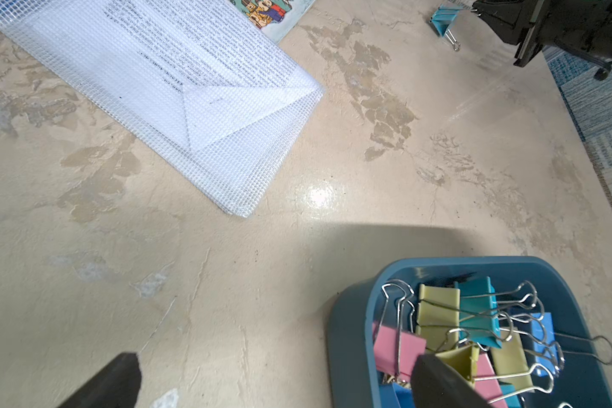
Please report the distance between the lens and the dark teal storage box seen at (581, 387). I need it in cm.
=> approx. 25.5 cm
Align with the dark teal storage box: left or right?
=> right
